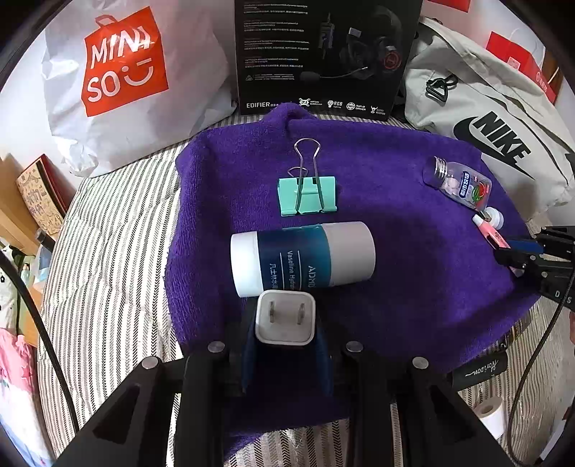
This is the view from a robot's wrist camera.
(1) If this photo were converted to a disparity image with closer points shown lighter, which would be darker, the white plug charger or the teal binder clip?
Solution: the teal binder clip
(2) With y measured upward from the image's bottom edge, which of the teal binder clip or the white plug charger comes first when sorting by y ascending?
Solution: the white plug charger
